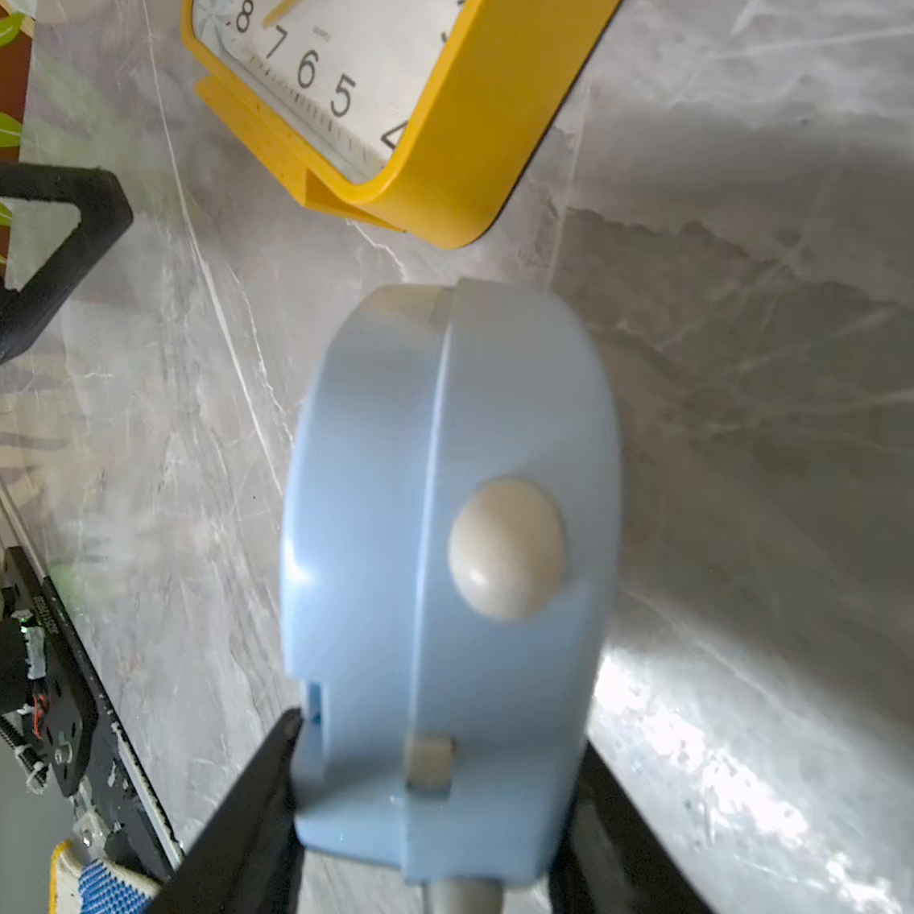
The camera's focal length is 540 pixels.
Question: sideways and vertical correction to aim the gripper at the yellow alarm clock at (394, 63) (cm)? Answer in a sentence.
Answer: For the TCP to aim directly at the yellow alarm clock at (394, 63), the required in-plane correction is 0.9 cm left and 10.5 cm up.

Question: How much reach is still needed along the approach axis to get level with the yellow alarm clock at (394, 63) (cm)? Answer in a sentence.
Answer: Looking down the gripper's axis, the fingertips are behind the yellow alarm clock at (394, 63) by 11.4 cm.

